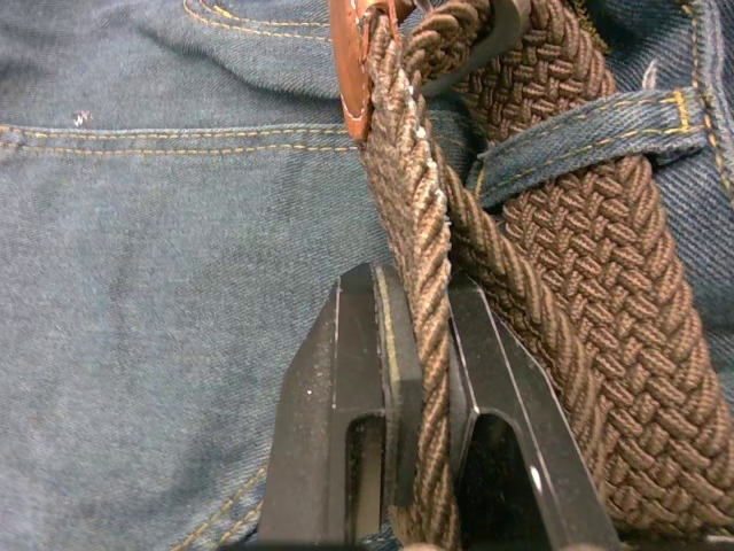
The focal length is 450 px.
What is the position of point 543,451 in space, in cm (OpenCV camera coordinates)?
(2.2, 2.1, 5.4)

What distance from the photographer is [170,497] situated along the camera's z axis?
12.4cm

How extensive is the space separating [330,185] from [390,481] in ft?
0.313

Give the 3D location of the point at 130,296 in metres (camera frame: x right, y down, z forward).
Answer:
(-0.074, 0.007, 0.144)

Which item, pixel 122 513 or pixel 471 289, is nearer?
pixel 471 289

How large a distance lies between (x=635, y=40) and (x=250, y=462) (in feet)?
0.464

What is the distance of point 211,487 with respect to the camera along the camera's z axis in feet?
0.400

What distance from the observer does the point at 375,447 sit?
0.191ft

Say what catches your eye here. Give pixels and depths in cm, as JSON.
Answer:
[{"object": "braided belt", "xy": [596, 346], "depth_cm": 8.1}]

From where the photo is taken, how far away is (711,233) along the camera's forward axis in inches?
3.65

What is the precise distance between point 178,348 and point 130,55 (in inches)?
4.74

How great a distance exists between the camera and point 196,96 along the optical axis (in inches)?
6.39

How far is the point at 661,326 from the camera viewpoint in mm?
78

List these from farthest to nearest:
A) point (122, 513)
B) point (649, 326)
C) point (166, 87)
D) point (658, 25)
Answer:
point (166, 87), point (122, 513), point (658, 25), point (649, 326)

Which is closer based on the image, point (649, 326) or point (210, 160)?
point (649, 326)

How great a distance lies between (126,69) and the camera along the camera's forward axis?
17.4 centimetres

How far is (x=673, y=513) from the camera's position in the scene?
0.072 m

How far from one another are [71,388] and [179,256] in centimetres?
5.2
